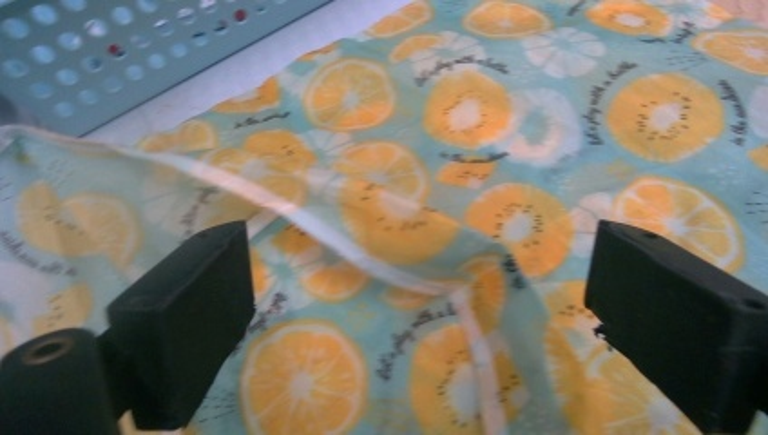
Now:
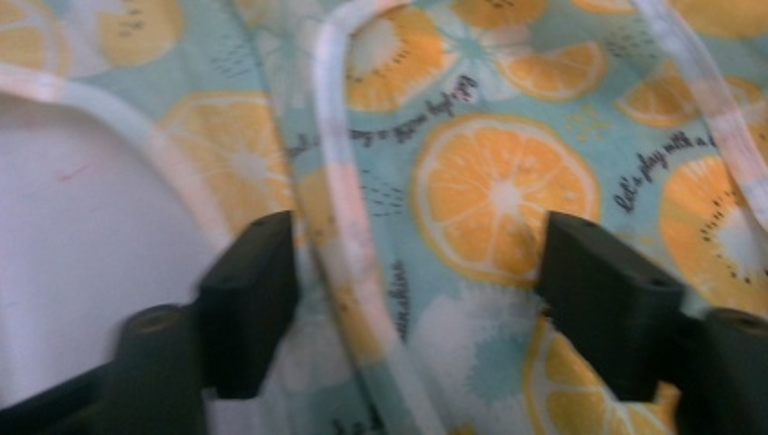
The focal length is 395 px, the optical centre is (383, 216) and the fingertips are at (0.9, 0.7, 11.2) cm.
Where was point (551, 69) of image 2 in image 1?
[337, 277]
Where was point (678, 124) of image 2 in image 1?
[424, 303]
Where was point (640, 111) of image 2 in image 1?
[396, 299]
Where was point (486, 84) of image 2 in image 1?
[292, 297]
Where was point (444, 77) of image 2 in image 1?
[264, 297]
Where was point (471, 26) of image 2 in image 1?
[285, 253]
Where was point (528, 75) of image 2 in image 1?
[321, 284]
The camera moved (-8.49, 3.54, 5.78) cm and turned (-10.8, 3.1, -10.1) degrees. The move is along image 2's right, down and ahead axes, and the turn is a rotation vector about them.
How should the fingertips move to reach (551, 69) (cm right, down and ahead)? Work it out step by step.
In image 1: (337, 277)
Lens distortion: small
Without the rotation = (337, 277) rotated by (10.8, -3.1, 10.1) degrees = (312, 192)
Parallax in x = 312 - 551 = -239 px
Pixels from centre = 312 - 383 = -71 px
Depth = (focal length * move right - pixels from centre * move ahead) / parallax = (395 * (-8.49) - (-71) * 5.78) / (-239) = (-3353.55 - (-410.38)) / (-239) = -2943.17 / (-239) = 12.3 cm
Right of the camera = (x - centre x) * depth / focal length = (551 - 383) * 12.3 / 395 = 5.2 cm
Down from the camera = (y - centre y) * depth / focal length = (69 - 216) * 12.3 / 395 = -4.6 cm
From the fingertips = (right, down, depth) - fingertips = (5.2, -4.6, 12.3) - (0.9, 0.7, 11.2) = (4.3, -5.3, 1.1) cm
Would closing now pinch that exact spot? no
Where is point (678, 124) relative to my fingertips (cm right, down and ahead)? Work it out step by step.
In image 1: (424, 303)
Lens distortion: small
Without the rotation = (424, 303) rotated by (10.8, -3.1, 10.1) degrees = (393, 231)
Parallax in x = 393 - 678 = -285 px
Pixels from centre = 393 - 383 = 10 px
Depth = (focal length * move right - pixels from centre * move ahead) / parallax = (395 * (-8.49) - 10 * 5.78) / (-285) = (-3353.55 - 57.8) / (-285) = -3411.35 / (-285) = 12.0 cm
Right of the camera = (x - centre x) * depth / focal length = (678 - 383) * 12.0 / 395 = 9.0 cm
Down from the camera = (y - centre y) * depth / focal length = (124 - 216) * 12.0 / 395 = -2.8 cm
From the fingertips = (right, down, depth) - fingertips = (9.0, -2.8, 12.0) - (0.9, 0.7, 11.2) = (8.1, -3.5, 0.8) cm
Would closing now pinch that exact spot? no
